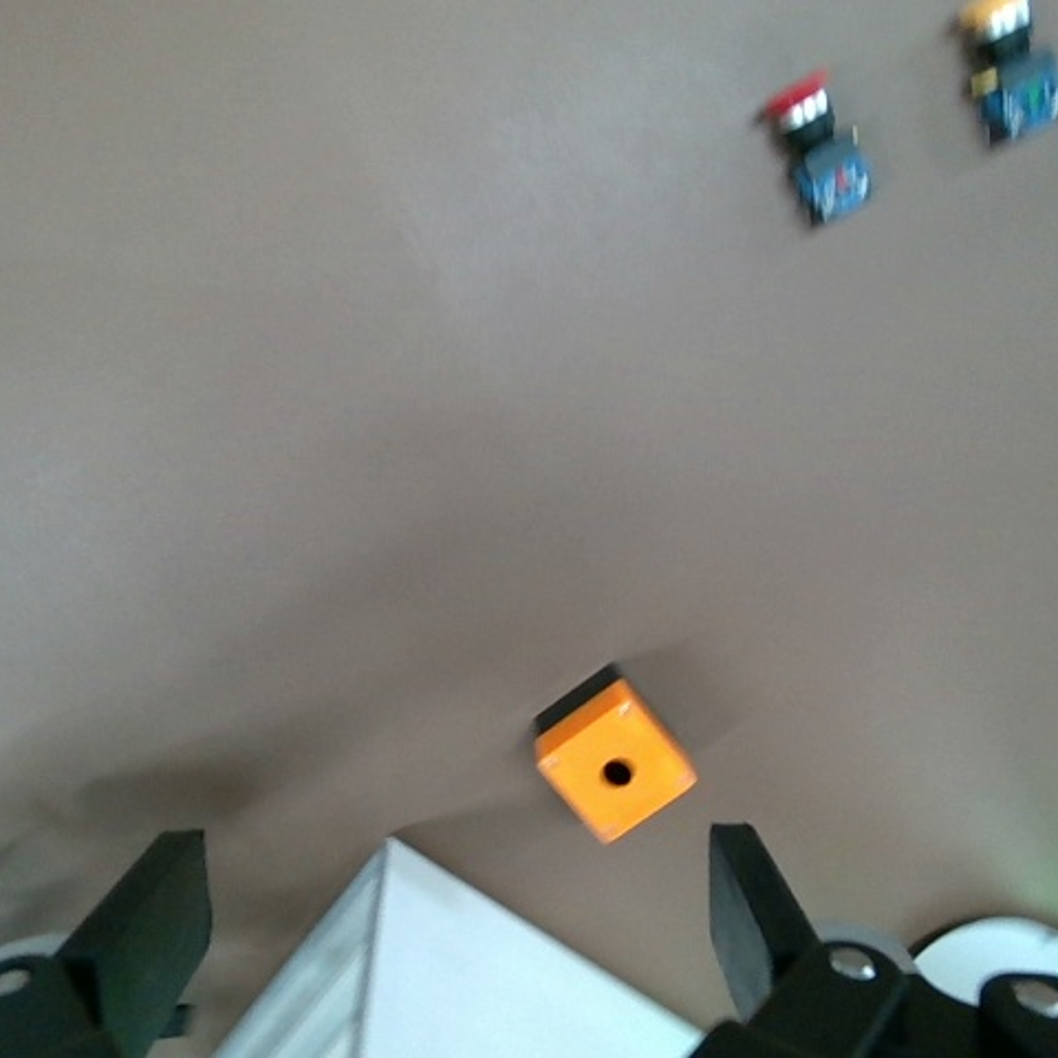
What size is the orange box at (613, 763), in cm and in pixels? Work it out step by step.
True size ≈ 9.7 cm
Edges: (563, 699), (651, 812)
Apparent size = √((651 - 563)² + (812 - 699)²) = 143 px
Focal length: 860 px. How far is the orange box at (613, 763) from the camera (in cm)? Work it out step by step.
Distance = focal length × true size / apparent size = 860 × 9.7 / 143 = 58.3 cm
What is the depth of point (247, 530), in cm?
56.4
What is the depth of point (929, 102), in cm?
50.7
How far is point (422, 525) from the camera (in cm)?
56.7
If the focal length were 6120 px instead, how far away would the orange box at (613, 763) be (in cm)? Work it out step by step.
Distance = focal length × true size / apparent size = 6120 × 9.7 / 143 = 415.1 cm
